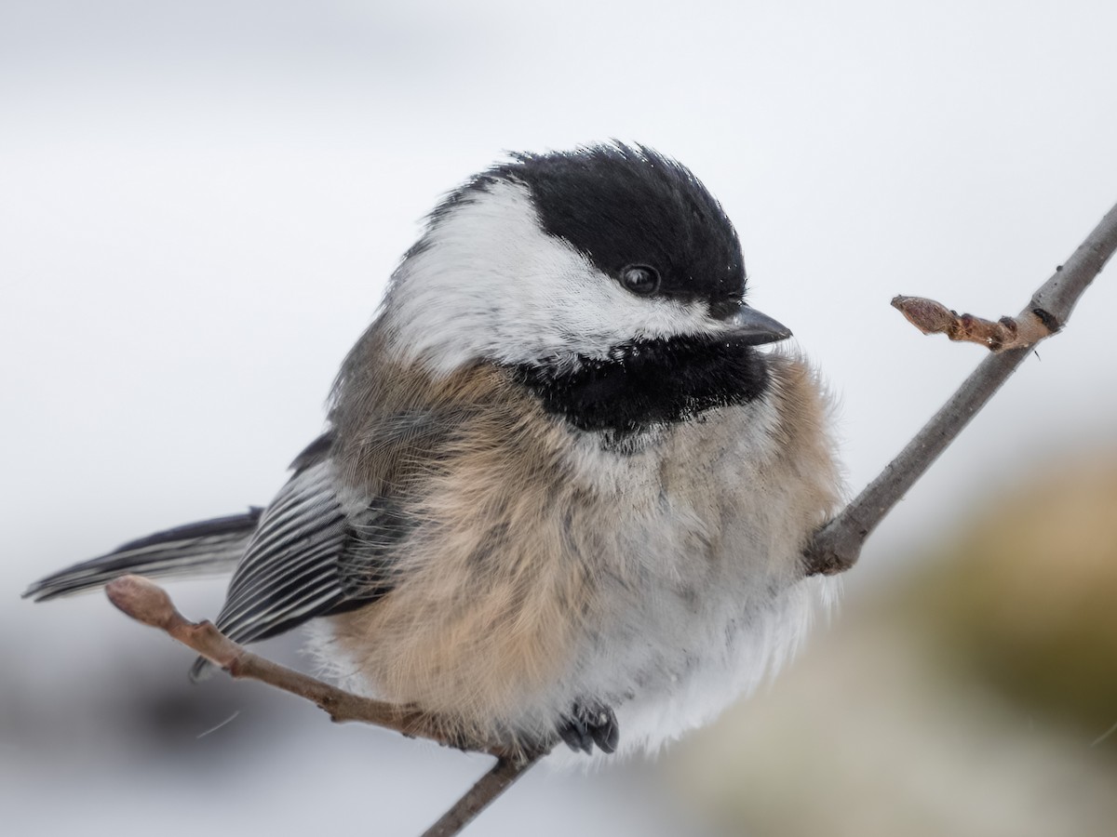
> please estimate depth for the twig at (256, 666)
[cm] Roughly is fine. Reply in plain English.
From the lens, the twig at (256, 666) is about 14 centimeters away.
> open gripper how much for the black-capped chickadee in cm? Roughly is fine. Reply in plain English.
For the black-capped chickadee, the width is 7 centimeters.
